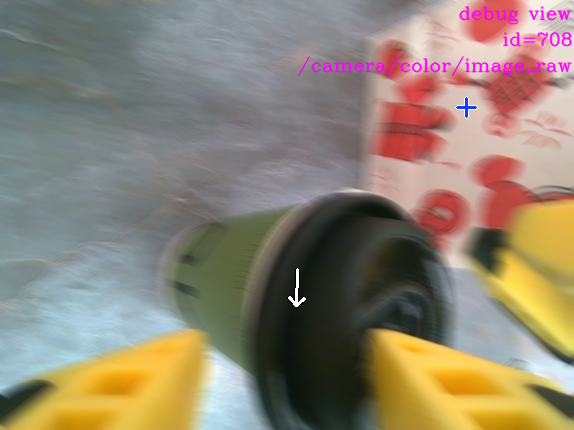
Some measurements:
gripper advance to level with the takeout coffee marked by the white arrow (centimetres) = 0.9
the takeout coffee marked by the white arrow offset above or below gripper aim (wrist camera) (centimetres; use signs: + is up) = +0.7
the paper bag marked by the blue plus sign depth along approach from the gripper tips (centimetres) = 19.4
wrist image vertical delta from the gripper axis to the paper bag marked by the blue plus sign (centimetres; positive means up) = +3.2
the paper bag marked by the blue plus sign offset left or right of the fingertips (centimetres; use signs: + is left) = -12.9
